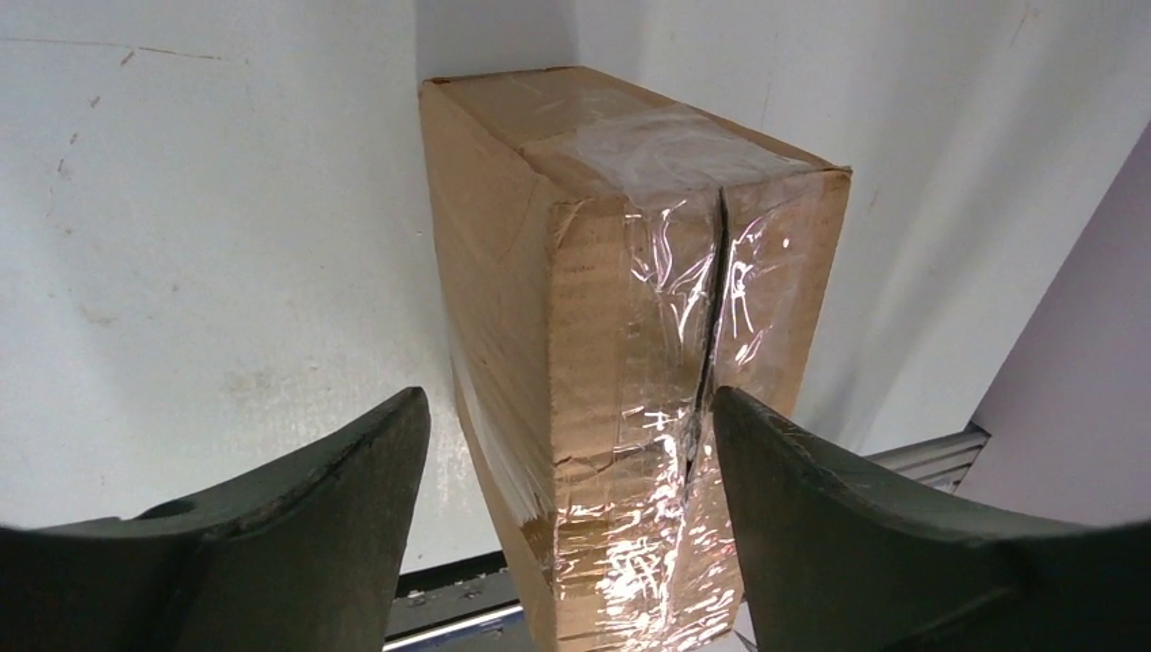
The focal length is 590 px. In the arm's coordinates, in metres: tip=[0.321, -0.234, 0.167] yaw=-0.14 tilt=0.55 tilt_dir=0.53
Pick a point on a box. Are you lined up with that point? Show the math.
Box: pixel (637, 220)
Going straight down, the gripper lands at: (569, 396)
Gap right in the picture ≈ 0.012 m
Gap up in the picture ≈ 0.048 m
Picture right, in the arm's axes = (cos(yaw), sin(yaw)) = (cos(-0.14), sin(-0.14)) = (0.990, -0.140)
Picture up, in the arm's axes = (-sin(yaw), cos(yaw)) = (0.140, 0.990)
Move = gap right * picture right + gap up * picture up = 0.012 * (0.990, -0.140) + 0.048 * (0.140, 0.990) = (0.019, 0.046) m
Target = tip + move = (0.321, -0.234) + (0.019, 0.046) = (0.340, -0.188) m
Length of the move = sqrt(0.019^2 + 0.046^2) = 0.050 m
Lined up (within 0.02 m)? 0.050 >= 0.02, so no
